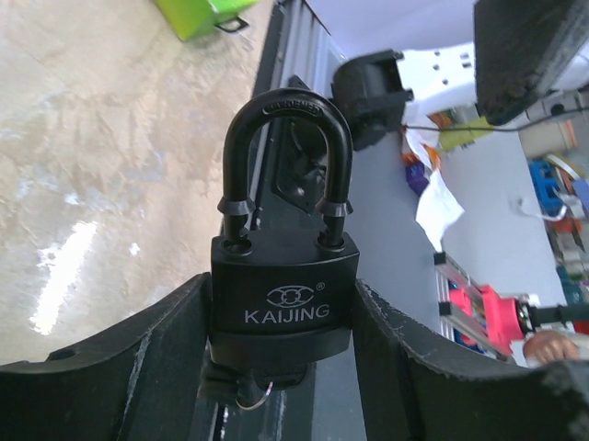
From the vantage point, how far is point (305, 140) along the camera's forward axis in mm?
444

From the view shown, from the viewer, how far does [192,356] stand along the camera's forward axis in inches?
4.40

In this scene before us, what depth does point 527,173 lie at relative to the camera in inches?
93.36

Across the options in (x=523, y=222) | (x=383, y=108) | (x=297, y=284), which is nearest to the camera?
(x=297, y=284)

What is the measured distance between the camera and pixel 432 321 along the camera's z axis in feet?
2.28

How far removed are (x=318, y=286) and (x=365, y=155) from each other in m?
0.54

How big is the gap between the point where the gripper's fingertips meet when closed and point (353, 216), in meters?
0.41

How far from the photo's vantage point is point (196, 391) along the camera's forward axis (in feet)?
0.38

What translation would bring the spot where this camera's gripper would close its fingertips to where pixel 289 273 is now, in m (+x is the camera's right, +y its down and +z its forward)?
(0.004, -0.007, -0.026)

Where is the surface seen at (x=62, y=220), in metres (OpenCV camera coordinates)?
(-0.157, -0.002, 0.234)

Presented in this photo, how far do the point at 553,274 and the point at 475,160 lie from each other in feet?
2.92

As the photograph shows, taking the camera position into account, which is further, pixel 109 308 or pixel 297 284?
pixel 109 308

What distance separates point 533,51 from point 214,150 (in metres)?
0.32

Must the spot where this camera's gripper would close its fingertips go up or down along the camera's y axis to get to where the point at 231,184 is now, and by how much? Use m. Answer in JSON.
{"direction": "up", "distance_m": 0.037}

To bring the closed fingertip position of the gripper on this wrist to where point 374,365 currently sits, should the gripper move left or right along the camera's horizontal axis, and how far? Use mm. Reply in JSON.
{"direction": "right", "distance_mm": 27}

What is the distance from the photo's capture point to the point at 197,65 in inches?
14.66

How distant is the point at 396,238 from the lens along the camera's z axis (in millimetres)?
655

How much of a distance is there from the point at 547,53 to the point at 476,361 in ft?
0.21

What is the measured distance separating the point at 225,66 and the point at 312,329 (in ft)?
1.19

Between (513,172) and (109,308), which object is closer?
(109,308)

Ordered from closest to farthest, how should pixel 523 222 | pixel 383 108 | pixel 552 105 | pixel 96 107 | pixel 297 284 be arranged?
pixel 297 284 < pixel 96 107 < pixel 383 108 < pixel 552 105 < pixel 523 222

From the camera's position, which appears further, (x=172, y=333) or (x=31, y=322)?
(x=31, y=322)

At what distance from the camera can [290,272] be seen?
12.3 cm

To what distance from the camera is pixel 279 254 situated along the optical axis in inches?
4.95

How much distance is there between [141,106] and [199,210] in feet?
0.33

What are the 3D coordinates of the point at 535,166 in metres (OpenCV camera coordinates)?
(1.609, -0.389, 2.434)

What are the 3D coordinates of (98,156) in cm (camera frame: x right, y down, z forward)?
(-15.0, -5.0, 26.4)
